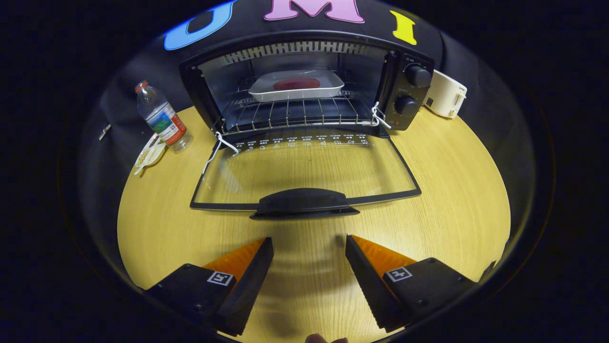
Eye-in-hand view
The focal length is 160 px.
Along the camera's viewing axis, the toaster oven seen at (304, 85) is 0.208 m out.
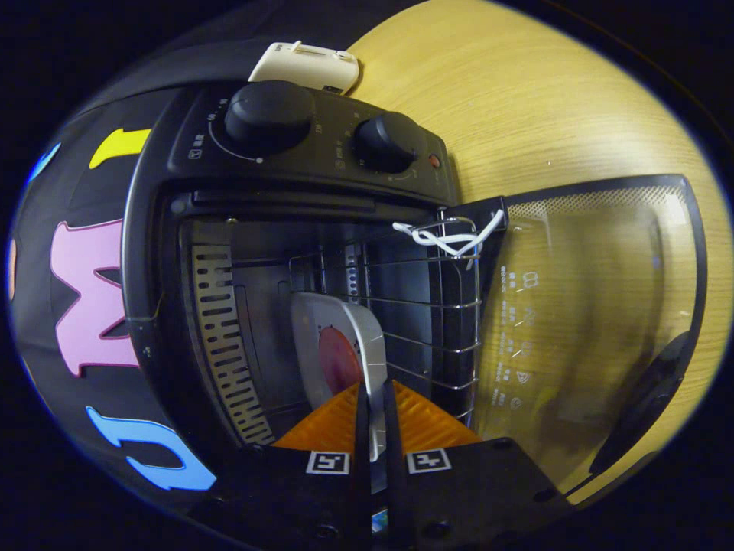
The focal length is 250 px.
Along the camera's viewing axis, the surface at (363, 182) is 0.105 m out.
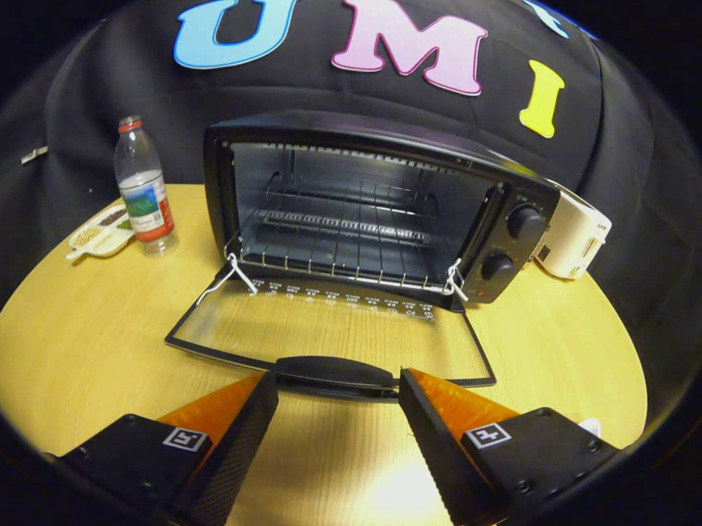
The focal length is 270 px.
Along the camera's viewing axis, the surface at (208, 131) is 0.172 m out.
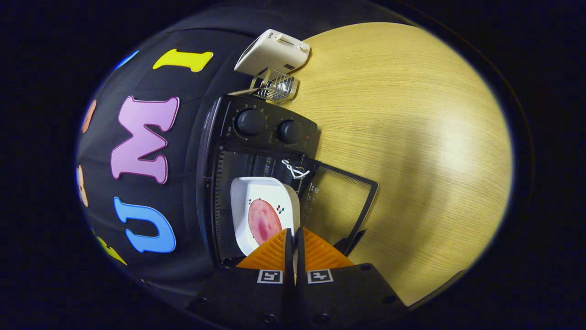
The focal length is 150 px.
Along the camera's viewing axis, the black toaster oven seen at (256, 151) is 0.201 m out.
